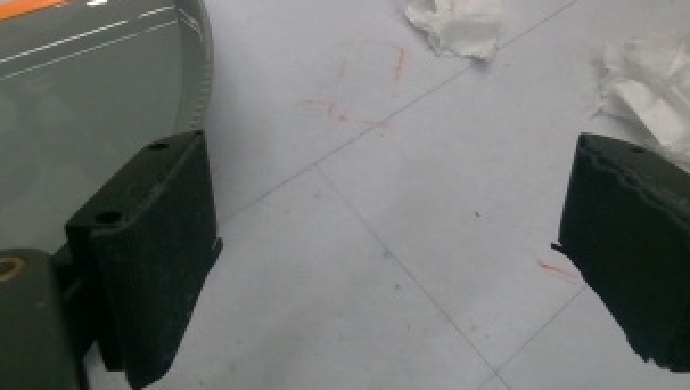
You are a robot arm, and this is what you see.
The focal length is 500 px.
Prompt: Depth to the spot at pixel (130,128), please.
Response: 18.3 cm

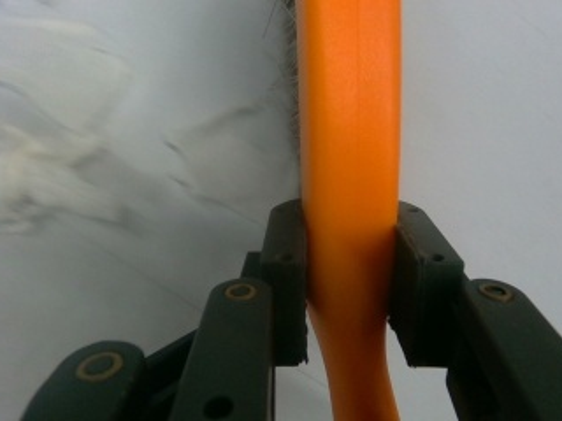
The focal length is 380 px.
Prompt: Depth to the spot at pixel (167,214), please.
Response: 15.0 cm

